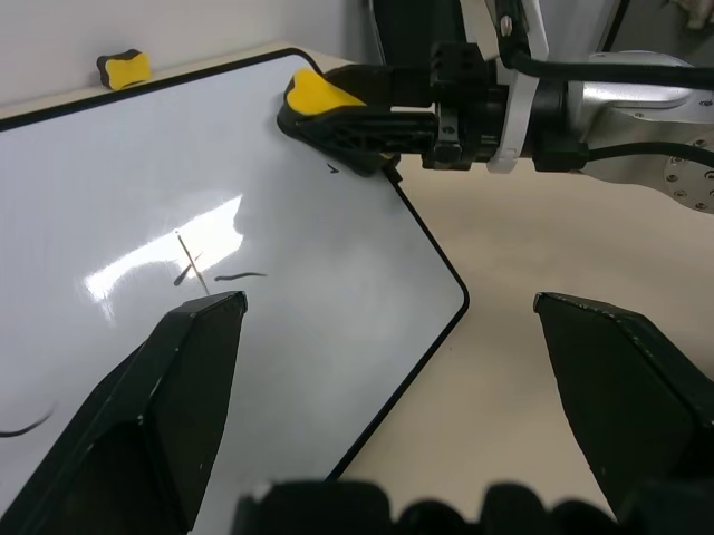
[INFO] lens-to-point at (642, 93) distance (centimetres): 20.3
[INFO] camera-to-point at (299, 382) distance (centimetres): 20.7
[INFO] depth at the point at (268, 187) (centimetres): 22.9
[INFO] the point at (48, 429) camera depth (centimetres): 14.6
